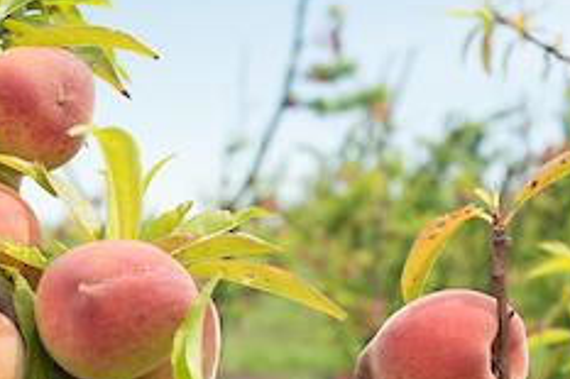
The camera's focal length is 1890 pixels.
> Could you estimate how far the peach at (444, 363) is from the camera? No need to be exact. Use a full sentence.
The distance from the camera to the peach at (444, 363) comes out to 734 mm.
